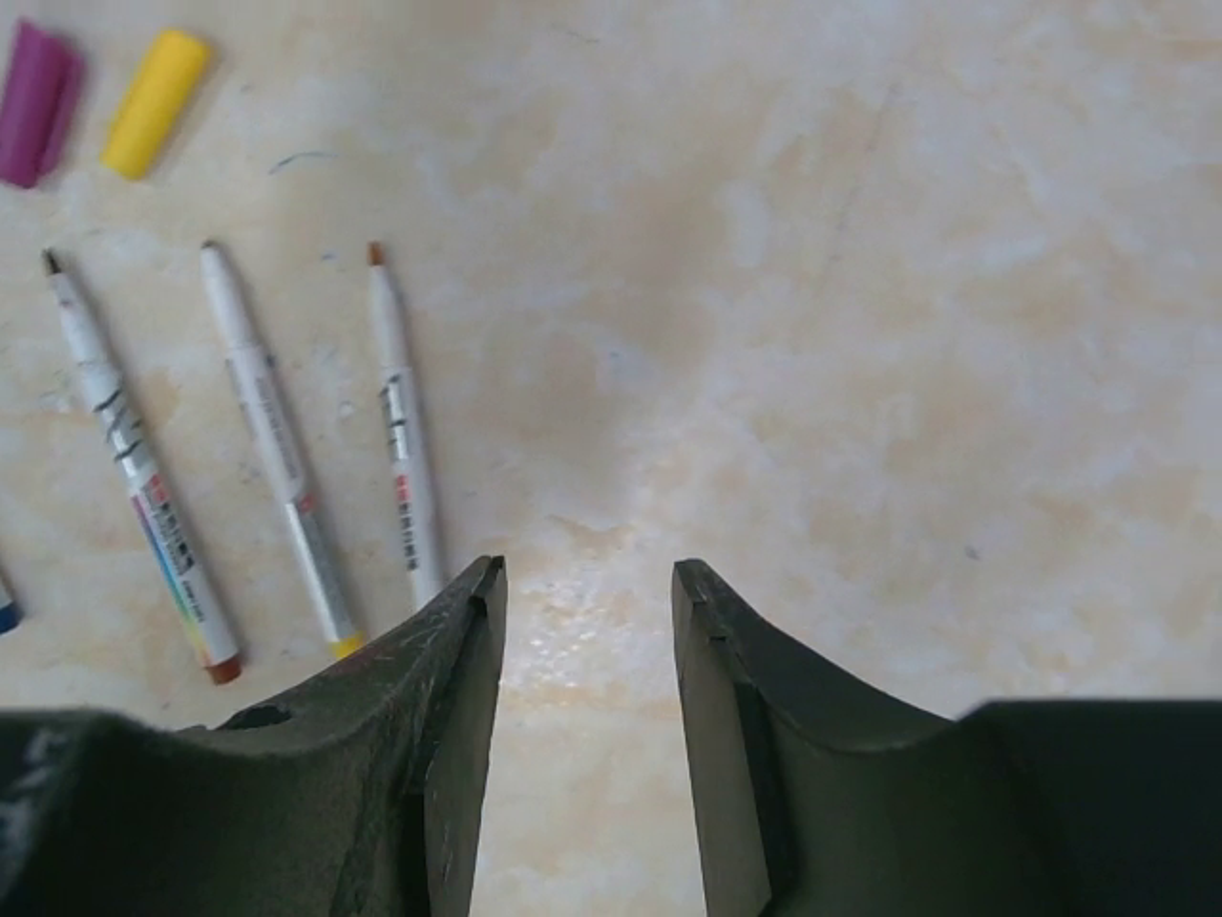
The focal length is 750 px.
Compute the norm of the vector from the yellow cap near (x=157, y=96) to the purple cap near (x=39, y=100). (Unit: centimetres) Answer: about 3.0 cm
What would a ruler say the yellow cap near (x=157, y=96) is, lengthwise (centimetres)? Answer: about 4.2 cm
